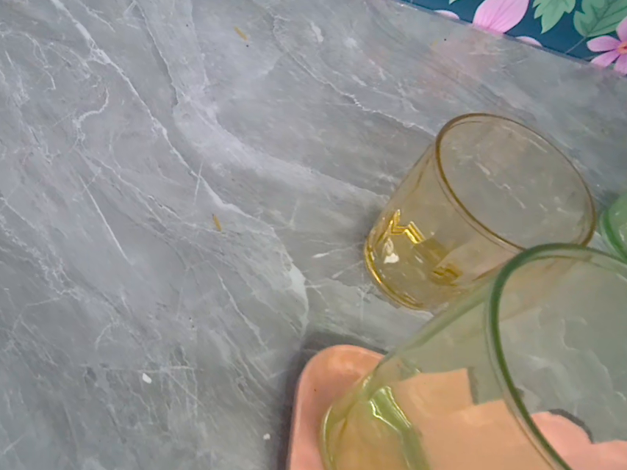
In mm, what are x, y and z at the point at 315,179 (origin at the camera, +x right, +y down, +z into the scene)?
(-2, -37, 375)

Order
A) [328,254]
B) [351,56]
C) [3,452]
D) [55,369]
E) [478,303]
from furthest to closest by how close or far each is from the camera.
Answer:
[351,56], [328,254], [55,369], [3,452], [478,303]

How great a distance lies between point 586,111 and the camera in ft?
1.78

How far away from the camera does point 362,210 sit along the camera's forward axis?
38.0 cm

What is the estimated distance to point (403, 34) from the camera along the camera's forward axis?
505 millimetres

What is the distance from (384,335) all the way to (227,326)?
0.330 feet

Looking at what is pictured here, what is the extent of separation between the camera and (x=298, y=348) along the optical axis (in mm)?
305

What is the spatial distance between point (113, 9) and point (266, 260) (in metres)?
0.24

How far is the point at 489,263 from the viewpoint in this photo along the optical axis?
0.954 ft

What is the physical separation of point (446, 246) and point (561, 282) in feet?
0.29

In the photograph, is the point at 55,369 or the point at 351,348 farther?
the point at 351,348

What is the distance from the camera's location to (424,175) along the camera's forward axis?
0.965ft

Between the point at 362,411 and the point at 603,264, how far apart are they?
0.330ft

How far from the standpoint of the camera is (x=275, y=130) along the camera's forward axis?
38.4 cm

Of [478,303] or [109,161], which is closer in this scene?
[478,303]

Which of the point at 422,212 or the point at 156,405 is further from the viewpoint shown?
the point at 422,212

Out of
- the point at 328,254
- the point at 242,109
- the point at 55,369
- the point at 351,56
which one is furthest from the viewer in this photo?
the point at 351,56

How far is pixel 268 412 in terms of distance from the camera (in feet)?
0.91

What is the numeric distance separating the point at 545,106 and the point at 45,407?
1.568 feet

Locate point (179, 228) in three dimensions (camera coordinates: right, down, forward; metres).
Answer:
(-0.085, -0.004, 0.308)

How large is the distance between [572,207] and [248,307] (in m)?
0.17

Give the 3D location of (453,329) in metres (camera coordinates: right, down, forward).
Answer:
(0.042, 0.029, 0.187)

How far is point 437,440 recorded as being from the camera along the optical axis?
19.1 cm
